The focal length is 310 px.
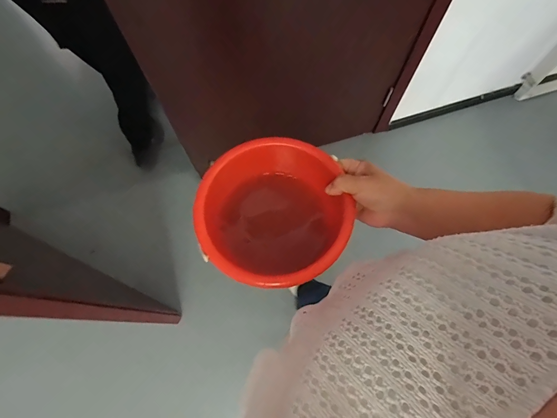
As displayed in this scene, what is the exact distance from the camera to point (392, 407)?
0.602 feet

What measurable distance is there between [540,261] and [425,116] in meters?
1.677

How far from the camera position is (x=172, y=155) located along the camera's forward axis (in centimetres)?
153.9

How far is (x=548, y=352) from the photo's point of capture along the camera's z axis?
0.556 feet

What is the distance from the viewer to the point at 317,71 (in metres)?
1.281

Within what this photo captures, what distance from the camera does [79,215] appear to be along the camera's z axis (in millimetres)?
1398

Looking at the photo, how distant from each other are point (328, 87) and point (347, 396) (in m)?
1.304

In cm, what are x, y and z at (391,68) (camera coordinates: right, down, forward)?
(46.3, -57.3, 128.7)

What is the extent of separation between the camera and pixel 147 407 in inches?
27.10

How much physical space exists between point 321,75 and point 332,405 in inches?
50.90

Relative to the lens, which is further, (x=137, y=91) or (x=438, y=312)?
(x=137, y=91)

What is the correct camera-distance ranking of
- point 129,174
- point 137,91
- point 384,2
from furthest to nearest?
1. point 129,174
2. point 137,91
3. point 384,2

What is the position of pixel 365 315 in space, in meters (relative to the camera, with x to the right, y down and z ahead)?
(0.069, 0.085, 0.252)

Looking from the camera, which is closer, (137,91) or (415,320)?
(415,320)

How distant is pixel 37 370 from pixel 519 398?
760 millimetres

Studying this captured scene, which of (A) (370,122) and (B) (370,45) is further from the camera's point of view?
(A) (370,122)

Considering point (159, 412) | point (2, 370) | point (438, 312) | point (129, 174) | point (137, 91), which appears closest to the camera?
point (438, 312)

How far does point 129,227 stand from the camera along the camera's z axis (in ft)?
4.743

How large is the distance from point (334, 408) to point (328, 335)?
2.41 inches

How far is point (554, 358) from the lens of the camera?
0.167 metres

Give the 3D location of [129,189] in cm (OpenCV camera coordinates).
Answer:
(-69.4, -9.0, 146.7)

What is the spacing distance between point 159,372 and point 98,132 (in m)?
1.072

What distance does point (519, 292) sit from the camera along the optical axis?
0.636 ft
